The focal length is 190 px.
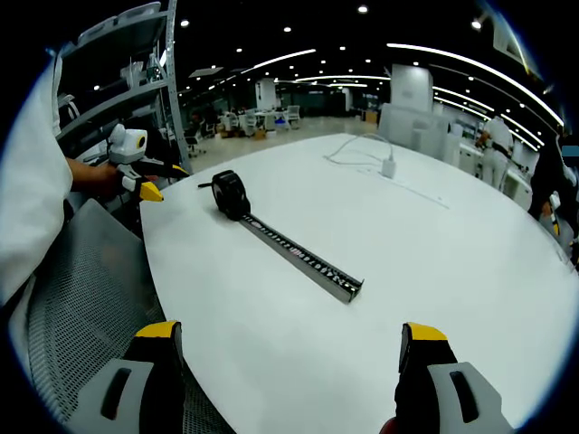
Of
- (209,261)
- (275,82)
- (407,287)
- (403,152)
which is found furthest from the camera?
(275,82)

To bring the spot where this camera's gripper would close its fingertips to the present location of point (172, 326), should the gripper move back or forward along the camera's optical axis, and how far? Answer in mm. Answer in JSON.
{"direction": "back", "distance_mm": 37}

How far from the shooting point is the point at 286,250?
266mm

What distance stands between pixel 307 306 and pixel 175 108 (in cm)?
115.3

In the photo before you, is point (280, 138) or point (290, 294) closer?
point (290, 294)

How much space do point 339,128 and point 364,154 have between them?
3.954 m

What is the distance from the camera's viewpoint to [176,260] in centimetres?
26.3

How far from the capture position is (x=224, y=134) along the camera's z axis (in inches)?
180.58

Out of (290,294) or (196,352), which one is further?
(290,294)

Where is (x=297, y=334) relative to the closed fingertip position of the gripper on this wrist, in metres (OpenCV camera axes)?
(0.001, 0.046, 0.050)

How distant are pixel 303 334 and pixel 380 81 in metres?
6.097

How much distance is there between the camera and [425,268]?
0.226 meters

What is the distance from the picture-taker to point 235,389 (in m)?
0.128

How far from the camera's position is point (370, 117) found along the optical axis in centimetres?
450.4

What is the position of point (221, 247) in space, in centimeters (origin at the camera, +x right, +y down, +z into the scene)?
(-11.1, 2.8, 28.5)

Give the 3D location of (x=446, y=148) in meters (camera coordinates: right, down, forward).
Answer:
(0.877, -0.462, 0.755)

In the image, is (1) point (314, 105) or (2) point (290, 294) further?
(1) point (314, 105)

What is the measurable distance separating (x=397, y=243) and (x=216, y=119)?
578.7 cm

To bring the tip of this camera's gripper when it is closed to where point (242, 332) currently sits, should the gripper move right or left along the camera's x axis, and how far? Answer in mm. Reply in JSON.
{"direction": "left", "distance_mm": 57}

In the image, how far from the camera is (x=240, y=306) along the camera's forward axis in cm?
20.3

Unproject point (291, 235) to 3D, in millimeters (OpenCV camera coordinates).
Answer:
(-1, 9, 297)

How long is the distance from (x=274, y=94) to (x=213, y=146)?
2644 mm

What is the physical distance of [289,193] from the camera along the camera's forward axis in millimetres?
406

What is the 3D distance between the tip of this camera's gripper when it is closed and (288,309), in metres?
0.080

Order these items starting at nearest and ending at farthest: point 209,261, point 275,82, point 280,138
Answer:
point 209,261 < point 280,138 < point 275,82

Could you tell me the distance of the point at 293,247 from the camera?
27.3 cm

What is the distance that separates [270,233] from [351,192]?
0.698ft
